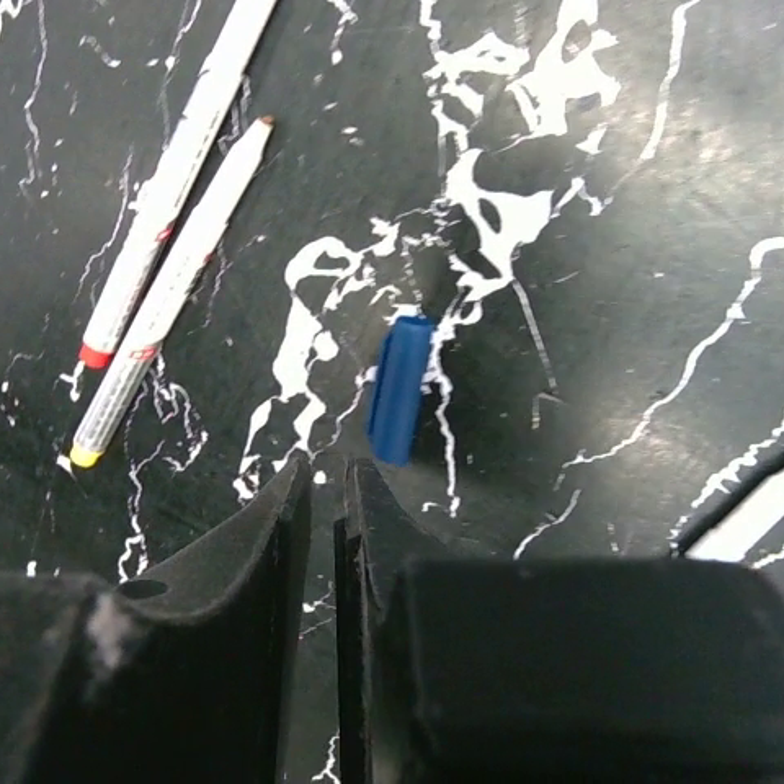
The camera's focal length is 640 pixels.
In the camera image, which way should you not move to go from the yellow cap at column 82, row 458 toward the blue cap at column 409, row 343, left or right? left
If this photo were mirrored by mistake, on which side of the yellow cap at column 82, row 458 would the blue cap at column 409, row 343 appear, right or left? left
